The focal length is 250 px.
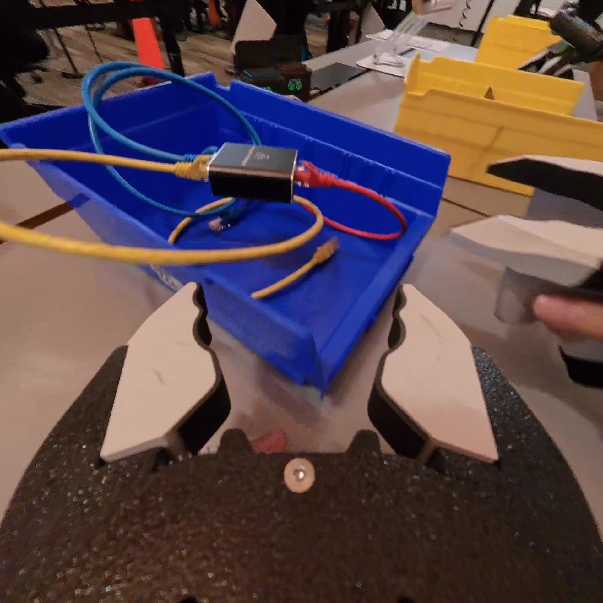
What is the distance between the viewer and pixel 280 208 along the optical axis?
317mm

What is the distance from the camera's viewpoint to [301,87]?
54.0cm

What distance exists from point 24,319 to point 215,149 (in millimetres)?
210

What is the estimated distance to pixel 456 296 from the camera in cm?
25.7

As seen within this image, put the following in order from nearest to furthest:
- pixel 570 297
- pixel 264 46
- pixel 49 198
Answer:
pixel 570 297
pixel 49 198
pixel 264 46

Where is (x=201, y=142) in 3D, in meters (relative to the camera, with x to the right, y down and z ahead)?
(-0.123, -0.197, 0.313)

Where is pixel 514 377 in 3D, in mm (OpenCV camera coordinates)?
(177, 63, 209)

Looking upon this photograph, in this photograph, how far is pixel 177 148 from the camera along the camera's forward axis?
11.51 inches

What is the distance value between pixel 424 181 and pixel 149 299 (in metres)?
0.27

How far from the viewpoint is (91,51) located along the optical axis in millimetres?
2923

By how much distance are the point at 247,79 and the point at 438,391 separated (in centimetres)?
60.7

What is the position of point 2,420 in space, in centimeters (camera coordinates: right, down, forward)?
(-19.7, 7.9, 16.7)

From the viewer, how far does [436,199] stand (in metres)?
0.23

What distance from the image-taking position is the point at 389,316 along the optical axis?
0.776 ft

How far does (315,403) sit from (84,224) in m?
0.31

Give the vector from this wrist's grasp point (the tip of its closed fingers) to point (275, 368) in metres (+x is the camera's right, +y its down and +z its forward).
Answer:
(-0.020, 0.064, 0.057)

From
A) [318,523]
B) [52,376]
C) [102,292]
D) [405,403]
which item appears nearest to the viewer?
[318,523]

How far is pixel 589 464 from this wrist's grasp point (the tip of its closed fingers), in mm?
238

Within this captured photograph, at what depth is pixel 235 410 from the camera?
7.12 inches

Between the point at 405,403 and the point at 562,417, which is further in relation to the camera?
the point at 562,417

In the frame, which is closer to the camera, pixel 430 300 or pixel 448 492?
pixel 448 492

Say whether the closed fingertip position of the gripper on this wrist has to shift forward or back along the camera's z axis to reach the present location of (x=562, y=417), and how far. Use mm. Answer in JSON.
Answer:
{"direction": "forward", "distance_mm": 50}

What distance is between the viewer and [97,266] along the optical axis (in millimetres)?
247

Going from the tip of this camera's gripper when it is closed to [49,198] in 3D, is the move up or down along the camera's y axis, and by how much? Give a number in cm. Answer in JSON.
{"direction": "up", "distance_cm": 11.1}

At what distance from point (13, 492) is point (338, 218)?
334 mm

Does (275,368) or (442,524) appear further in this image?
(275,368)

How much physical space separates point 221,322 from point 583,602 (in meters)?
0.19
